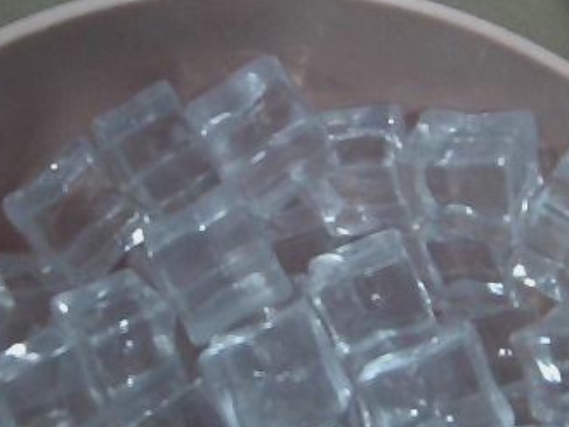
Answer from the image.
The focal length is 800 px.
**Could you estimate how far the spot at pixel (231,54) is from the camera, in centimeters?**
16

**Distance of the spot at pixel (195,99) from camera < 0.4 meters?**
yep

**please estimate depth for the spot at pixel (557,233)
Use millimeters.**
168

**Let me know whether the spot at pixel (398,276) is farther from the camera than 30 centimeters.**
nope

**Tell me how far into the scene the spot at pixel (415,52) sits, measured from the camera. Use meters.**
0.16

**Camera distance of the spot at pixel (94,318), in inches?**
6

